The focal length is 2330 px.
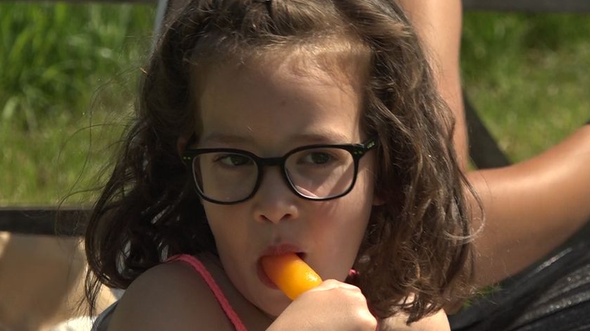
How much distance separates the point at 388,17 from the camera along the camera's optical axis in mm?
3146

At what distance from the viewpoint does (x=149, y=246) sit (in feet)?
10.9

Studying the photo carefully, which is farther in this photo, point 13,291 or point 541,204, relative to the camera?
point 13,291

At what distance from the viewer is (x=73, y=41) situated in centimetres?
914

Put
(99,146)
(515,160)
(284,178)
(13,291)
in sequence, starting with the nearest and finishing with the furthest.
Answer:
1. (284,178)
2. (99,146)
3. (13,291)
4. (515,160)

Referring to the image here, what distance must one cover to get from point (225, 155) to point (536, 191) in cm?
135

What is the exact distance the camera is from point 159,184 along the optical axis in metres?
3.32

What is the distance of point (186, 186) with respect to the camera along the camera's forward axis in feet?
10.8

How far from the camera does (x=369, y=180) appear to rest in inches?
123

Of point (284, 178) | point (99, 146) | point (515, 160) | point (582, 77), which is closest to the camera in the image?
point (284, 178)

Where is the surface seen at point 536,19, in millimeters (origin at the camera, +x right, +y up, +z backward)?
(1165, 707, -11261)

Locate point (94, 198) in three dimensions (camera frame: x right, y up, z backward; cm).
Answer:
(-32, -5, -375)

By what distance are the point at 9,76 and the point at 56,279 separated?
10.8 feet

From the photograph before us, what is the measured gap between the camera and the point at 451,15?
13.8 feet

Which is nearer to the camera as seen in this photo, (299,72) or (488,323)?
(299,72)

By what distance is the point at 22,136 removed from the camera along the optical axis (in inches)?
323

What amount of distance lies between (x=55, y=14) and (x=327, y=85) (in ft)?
21.1

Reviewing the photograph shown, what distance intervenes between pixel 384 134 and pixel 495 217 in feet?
3.21

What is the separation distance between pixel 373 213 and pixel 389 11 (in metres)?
0.30

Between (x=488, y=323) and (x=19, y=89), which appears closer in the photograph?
(x=488, y=323)

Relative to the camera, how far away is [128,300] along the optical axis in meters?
3.03

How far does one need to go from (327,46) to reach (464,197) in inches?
20.8

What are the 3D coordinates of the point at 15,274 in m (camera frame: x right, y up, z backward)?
(-0.66, -0.26, -5.47)
